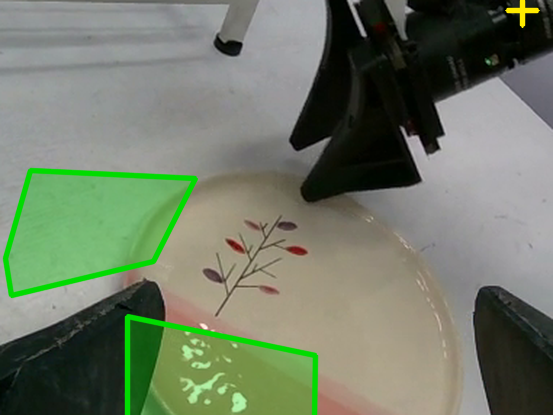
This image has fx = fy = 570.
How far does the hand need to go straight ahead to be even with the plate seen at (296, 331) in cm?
8.4 cm.
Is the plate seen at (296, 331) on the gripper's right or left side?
Left.
